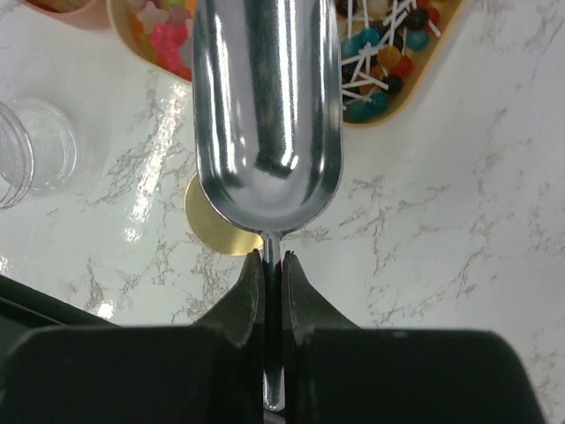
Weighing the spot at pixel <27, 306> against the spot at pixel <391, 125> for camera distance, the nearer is the spot at pixel <391, 125>.
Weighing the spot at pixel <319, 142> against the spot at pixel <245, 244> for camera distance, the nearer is the spot at pixel <319, 142>.
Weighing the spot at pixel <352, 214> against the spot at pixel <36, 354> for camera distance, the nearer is the spot at pixel <36, 354>.
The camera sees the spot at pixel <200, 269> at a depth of 0.30 m.
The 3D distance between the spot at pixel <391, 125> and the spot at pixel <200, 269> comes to 0.20 m.
